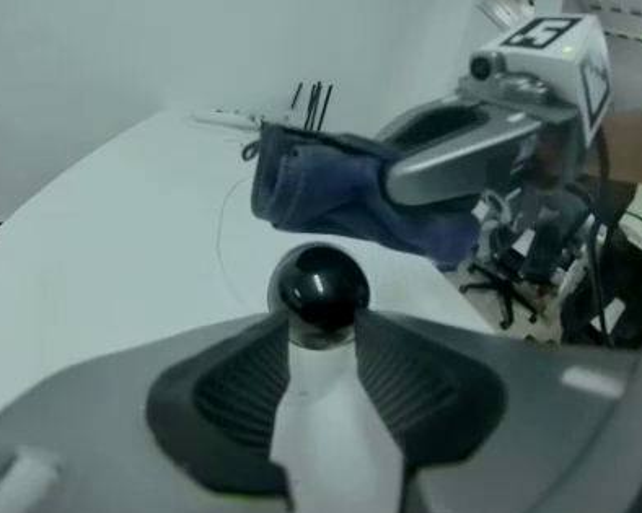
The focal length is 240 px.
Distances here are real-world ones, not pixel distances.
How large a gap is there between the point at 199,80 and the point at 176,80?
0.294 ft

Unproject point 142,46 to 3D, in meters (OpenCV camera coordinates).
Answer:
(-0.655, -0.713, 0.541)

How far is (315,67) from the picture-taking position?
80.3cm

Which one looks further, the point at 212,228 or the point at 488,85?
the point at 212,228

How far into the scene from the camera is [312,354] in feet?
0.711

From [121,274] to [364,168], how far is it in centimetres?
24.6

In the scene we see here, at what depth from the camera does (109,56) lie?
515mm

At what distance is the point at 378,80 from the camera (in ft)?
2.991

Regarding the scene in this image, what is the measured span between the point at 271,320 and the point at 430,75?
48.20 inches

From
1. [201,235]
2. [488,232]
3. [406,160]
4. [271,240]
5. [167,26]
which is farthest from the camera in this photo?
[488,232]

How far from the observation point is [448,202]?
122 millimetres

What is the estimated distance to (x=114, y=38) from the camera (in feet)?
1.571

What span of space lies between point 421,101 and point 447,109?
1.053 metres

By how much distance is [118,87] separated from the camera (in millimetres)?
604

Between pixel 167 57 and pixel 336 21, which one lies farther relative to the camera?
pixel 336 21

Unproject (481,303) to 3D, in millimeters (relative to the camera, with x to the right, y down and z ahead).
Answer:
(1088, 367, 1566)

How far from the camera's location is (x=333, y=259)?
137 millimetres

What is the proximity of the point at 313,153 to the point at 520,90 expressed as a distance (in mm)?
139

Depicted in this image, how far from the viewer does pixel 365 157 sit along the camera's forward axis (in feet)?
0.348

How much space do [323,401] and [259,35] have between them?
106.2 centimetres

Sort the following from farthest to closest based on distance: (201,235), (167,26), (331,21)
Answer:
(331,21), (167,26), (201,235)

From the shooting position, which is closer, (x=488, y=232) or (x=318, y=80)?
(x=318, y=80)

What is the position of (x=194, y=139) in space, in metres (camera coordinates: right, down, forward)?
(-0.337, -0.296, 0.547)
